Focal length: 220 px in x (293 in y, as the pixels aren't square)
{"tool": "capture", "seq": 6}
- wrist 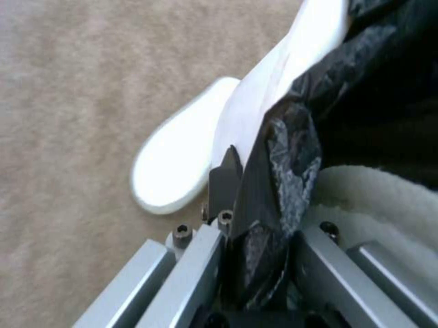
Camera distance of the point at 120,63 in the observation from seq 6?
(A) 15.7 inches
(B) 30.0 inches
(A) 15.7 inches
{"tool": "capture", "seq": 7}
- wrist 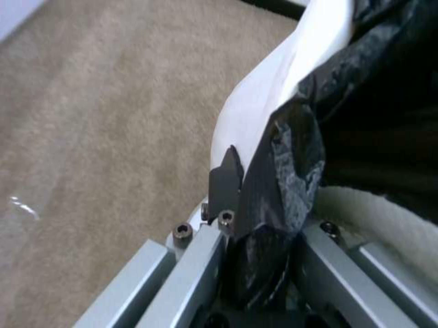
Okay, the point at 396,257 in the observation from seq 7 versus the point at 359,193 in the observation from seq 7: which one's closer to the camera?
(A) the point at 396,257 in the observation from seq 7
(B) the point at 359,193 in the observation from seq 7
(A) the point at 396,257 in the observation from seq 7
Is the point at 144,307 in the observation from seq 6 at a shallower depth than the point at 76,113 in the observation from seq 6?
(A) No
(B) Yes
(B) Yes
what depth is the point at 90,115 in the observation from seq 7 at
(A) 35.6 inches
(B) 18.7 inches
(B) 18.7 inches
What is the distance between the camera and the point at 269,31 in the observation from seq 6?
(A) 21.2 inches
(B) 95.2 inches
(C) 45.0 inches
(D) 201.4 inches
(A) 21.2 inches
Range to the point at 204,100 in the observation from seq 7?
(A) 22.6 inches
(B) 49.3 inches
(A) 22.6 inches
